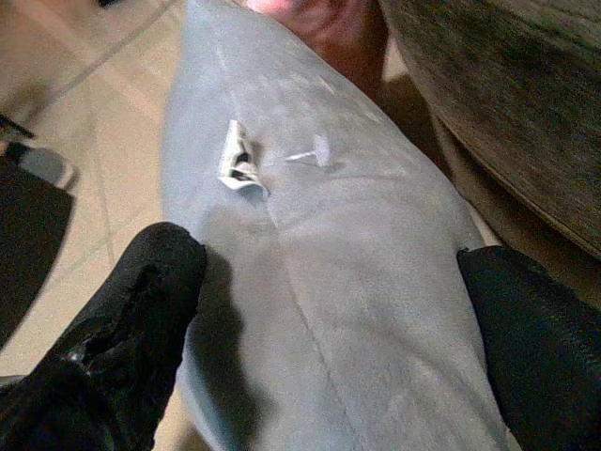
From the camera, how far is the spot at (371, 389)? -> 68 millimeters
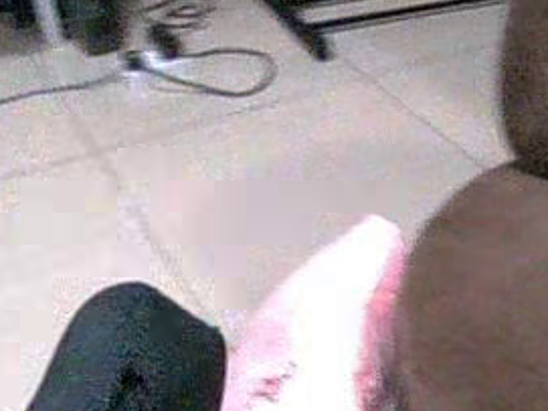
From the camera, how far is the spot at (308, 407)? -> 575 millimeters
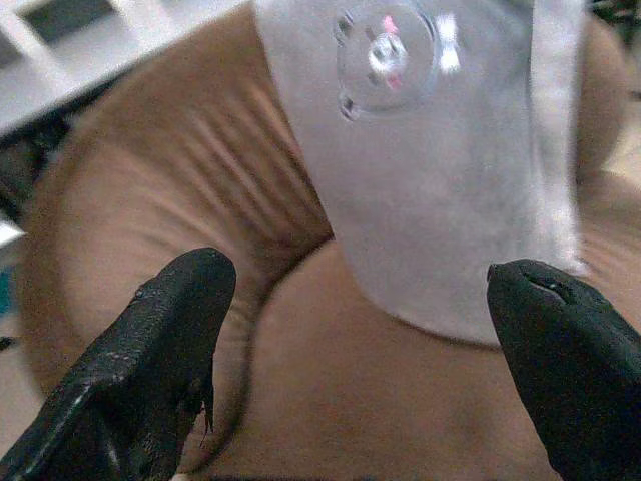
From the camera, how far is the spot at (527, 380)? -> 85 millimeters
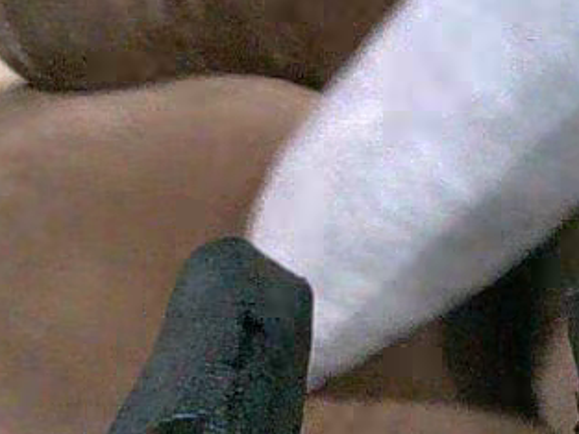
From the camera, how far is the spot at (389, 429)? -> 514 millimeters
